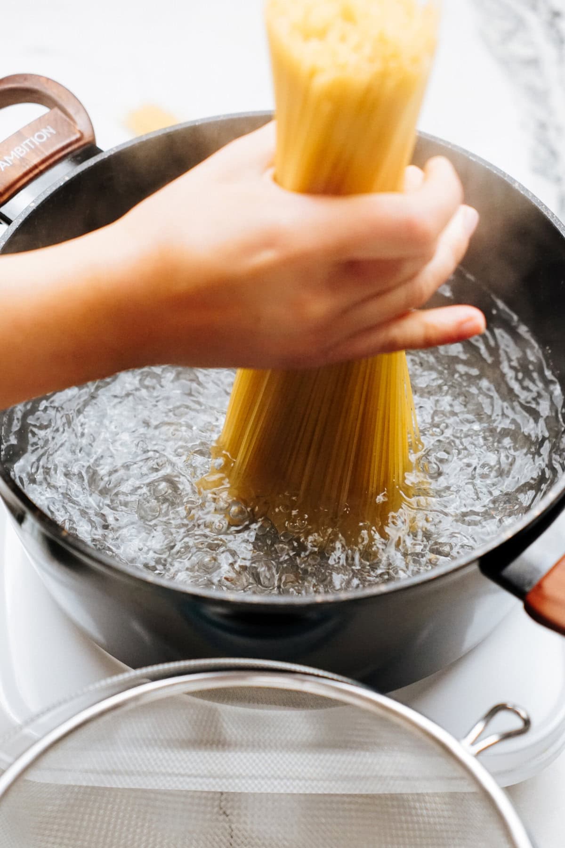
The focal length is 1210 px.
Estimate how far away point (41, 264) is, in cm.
46.8
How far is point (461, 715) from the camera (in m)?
0.56
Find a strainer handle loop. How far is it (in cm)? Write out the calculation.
Location: (495, 737)
Edge pixels: (464, 746), (526, 712)
Apparent size = √((526 − 464)² + (746 − 712)²) = 71 px
True size ≈ 3.0 cm
Distance = focal length × true size / apparent size = 1210 × 3.0 / 71 = 51.1 cm
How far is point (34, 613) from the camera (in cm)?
59.0
